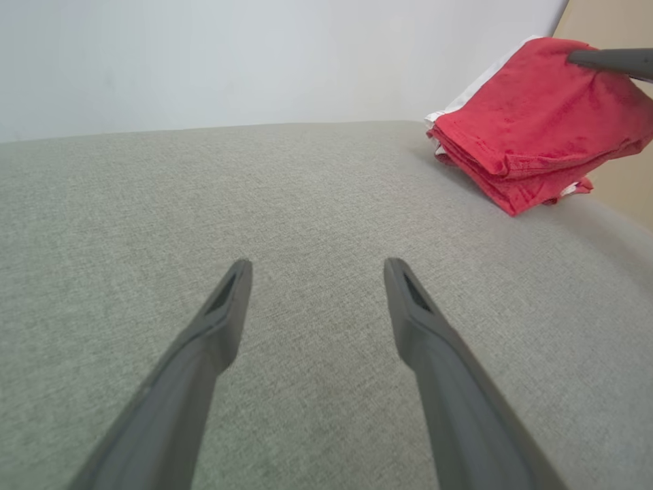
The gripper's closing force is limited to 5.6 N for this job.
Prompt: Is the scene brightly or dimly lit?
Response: The scene is brightly and fairly evenly lit.

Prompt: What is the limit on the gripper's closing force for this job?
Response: 5.6 N

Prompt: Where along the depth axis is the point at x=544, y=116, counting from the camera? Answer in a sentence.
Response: The point at x=544, y=116 sits about 30.9 centimeters away.

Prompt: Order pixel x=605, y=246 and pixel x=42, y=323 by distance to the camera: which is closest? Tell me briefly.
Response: Pixel x=42, y=323.

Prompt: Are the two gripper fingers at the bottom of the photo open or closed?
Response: Open

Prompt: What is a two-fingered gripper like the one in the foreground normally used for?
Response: It is used for grasping, holding and moving objects.

